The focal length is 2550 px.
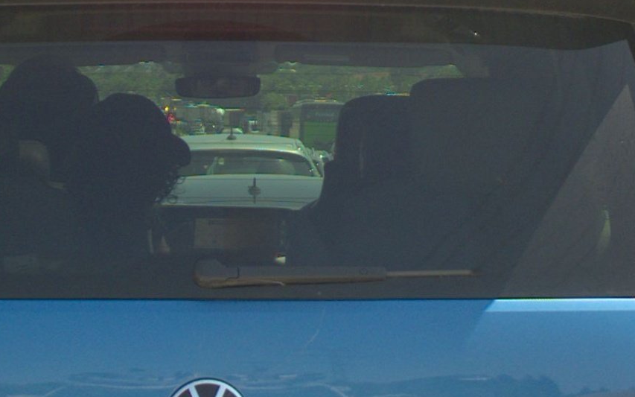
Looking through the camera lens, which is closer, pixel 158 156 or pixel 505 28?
pixel 505 28

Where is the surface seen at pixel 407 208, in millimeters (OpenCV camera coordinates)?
(137, 15, 3907)

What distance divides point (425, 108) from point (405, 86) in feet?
0.16

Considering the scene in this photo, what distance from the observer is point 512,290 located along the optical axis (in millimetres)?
3949

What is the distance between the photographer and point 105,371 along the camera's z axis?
3726 millimetres

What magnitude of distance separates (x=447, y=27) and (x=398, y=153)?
302 millimetres

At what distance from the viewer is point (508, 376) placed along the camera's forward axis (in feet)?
12.5

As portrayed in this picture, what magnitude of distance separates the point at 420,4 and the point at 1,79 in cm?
64

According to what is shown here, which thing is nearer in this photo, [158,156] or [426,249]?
[426,249]

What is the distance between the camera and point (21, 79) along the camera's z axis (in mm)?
3831

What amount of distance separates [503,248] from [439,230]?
22 cm

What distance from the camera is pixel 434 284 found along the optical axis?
145 inches

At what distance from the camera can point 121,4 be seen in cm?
382

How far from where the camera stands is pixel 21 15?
3.87 meters

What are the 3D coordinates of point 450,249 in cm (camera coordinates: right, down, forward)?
(21, 8, 395)

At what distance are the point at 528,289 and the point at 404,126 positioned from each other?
31cm

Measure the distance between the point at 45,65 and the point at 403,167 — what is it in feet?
1.88

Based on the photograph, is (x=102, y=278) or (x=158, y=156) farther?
(x=158, y=156)

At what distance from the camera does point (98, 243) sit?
4.05 meters

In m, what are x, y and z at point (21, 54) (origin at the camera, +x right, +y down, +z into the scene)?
(-0.45, -0.22, 3.88)

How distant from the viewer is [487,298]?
3823 mm
